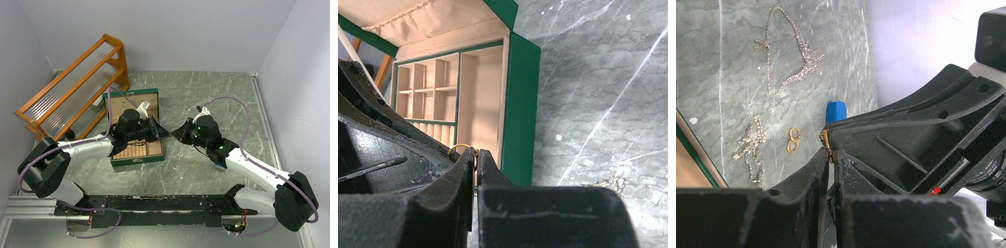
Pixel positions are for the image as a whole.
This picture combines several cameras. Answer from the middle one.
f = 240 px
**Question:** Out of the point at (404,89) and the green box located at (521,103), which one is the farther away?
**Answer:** the point at (404,89)

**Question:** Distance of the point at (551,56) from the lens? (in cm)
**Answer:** about 27.4 centimetres

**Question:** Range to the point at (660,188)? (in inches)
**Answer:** about 8.2 inches

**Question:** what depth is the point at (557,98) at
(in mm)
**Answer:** about 268 millimetres

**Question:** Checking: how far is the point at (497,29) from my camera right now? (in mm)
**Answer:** about 244 millimetres

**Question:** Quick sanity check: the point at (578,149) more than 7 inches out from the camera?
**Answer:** yes

